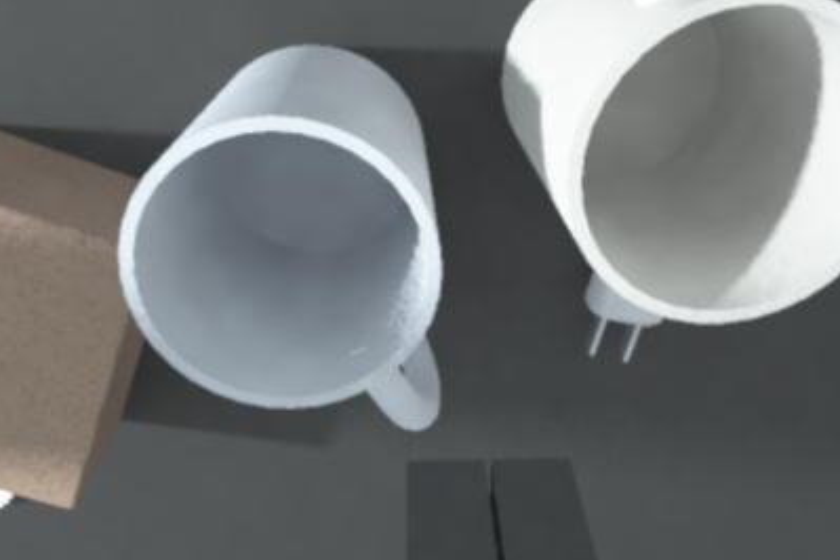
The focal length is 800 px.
From the hand's current position, the mug at pixel column 293, row 241 is to the left.
From the hand's current position, the mug at pixel column 706, row 118 is to the right.
From the hand's current position, point column 152, row 264 is to the left.
In the wrist camera image, pointing straight at the mug at pixel column 706, row 118 requires the gripper to move up.
Along where the gripper points, the separation between its tips and the mug at pixel column 706, row 118 is sixteen centimetres.
The approach depth from the fingertips to the mug at pixel column 293, row 241 is about sixteen centimetres.
